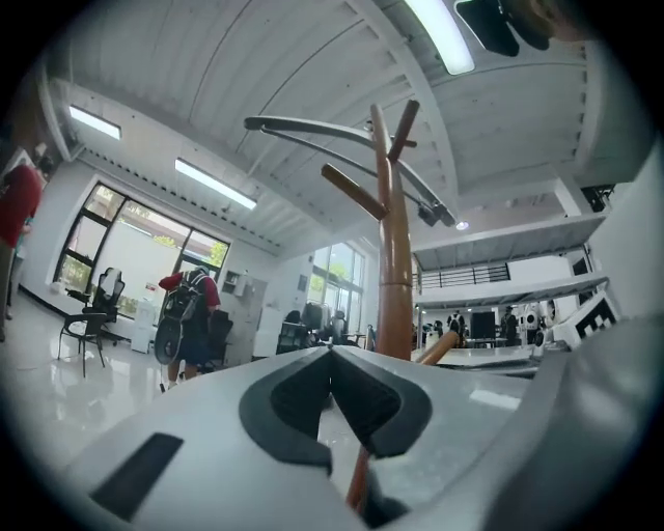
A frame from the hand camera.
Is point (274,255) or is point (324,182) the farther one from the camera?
point (274,255)
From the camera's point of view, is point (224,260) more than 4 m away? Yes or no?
no
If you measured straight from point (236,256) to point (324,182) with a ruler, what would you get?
2.6 m
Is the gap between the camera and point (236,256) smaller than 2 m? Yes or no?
no
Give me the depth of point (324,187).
2.1 m
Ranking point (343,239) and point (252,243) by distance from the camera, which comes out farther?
point (252,243)
